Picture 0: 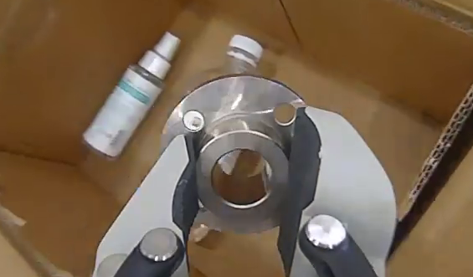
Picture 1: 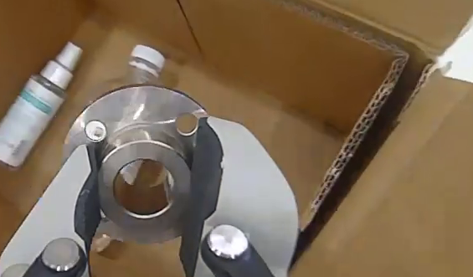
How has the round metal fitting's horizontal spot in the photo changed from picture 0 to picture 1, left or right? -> left
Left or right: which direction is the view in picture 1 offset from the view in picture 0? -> right
